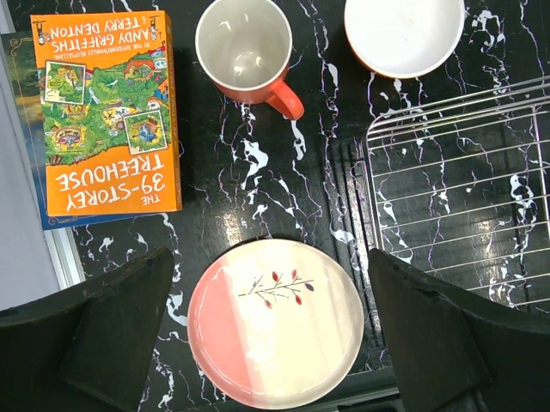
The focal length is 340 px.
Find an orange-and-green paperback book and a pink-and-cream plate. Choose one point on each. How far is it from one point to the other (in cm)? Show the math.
Orange-and-green paperback book: at (106, 63), depth ≈ 32.8 cm
Pink-and-cream plate: at (276, 319), depth ≈ 40.1 cm
Difference across the image ≈ 32.4 cm
Depth difference = 40.1 - 32.8 = 7.3 cm
Total distance = sqrt(difference across the image^2 + depth difference^2) = sqrt(32.4^2 + 7.3^2) = 33.2 cm
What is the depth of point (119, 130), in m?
0.333
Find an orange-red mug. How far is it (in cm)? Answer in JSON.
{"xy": [243, 36], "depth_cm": 33.7}
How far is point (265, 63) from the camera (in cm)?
37.1
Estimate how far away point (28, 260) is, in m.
0.403
